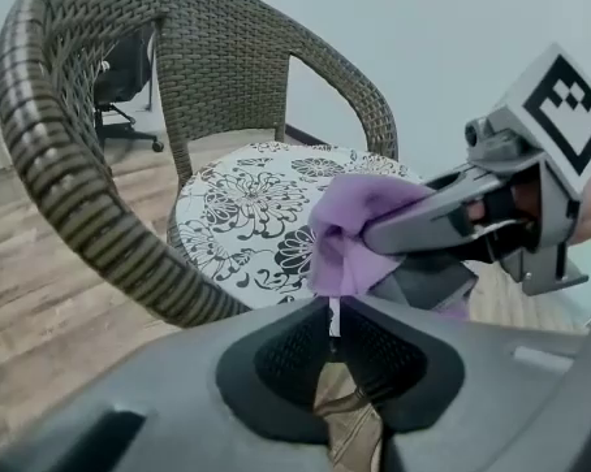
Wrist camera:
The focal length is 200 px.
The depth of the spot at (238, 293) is 0.142 meters.
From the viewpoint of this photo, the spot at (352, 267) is 0.151 meters away.
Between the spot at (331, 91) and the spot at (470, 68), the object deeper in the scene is the spot at (331, 91).
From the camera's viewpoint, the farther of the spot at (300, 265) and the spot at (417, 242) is the spot at (300, 265).
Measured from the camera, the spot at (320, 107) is 1.347 meters away.
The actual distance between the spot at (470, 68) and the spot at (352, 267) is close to 1.306 meters.
